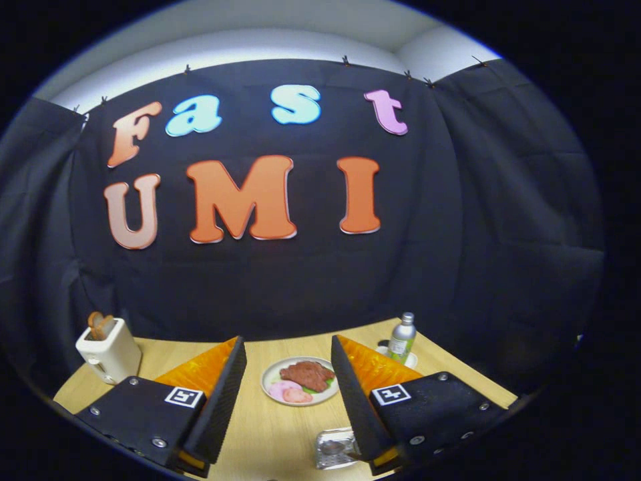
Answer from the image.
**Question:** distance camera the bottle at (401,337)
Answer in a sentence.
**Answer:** I'd say 45.8 cm.

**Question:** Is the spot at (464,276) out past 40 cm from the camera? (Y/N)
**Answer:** Y

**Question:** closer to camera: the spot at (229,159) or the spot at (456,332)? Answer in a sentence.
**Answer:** The spot at (229,159) is the nearer one.

